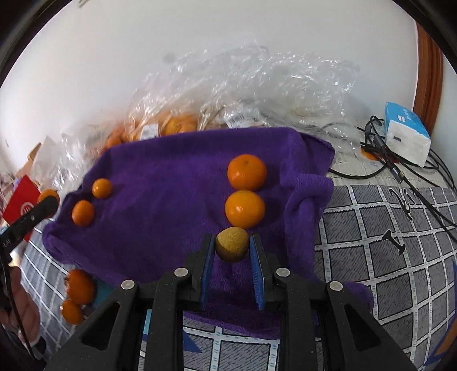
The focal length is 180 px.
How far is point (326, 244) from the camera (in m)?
0.136
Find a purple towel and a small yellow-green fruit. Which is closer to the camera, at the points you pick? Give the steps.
Purple towel: at (172, 188), depth ≈ 21.0 cm
Small yellow-green fruit: at (232, 241), depth ≈ 11.0 cm
Depths: 11.0 < 21.0
Answer: small yellow-green fruit
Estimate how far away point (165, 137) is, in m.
0.243
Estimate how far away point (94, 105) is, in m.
0.358
